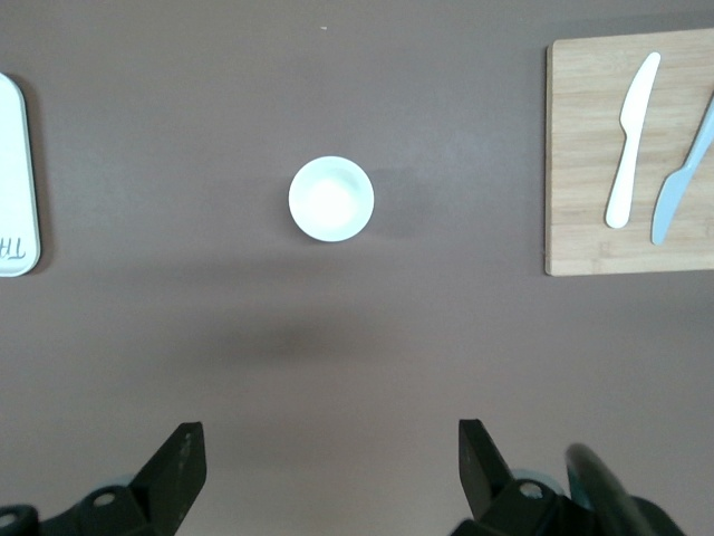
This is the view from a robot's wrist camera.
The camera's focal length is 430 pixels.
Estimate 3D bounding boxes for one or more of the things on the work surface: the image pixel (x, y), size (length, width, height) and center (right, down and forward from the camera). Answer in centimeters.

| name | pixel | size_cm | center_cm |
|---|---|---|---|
| white bowl | [331, 198] | [7.4, 7.4, 7.4] | [-2.2, -6.9, 43.3] |

